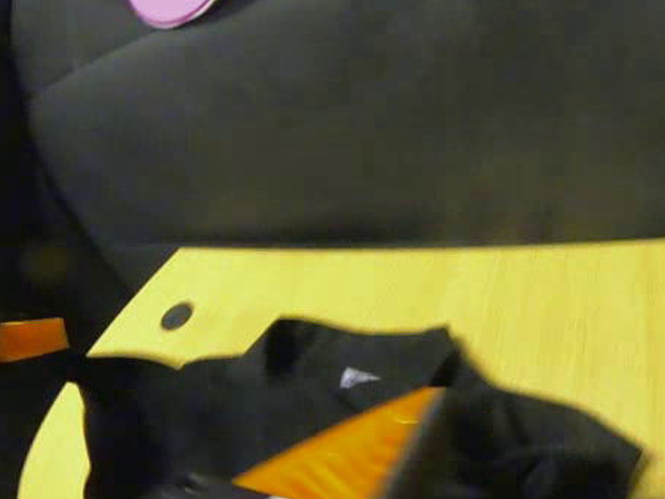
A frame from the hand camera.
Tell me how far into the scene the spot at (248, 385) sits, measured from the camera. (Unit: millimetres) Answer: 430
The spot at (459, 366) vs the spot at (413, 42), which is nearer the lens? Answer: spot at (459, 366)
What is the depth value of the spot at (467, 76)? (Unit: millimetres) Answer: 422
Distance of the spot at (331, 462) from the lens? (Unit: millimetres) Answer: 112
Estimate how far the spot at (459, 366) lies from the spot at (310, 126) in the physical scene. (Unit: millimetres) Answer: 351
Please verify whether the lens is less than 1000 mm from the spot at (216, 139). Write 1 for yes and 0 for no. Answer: 1
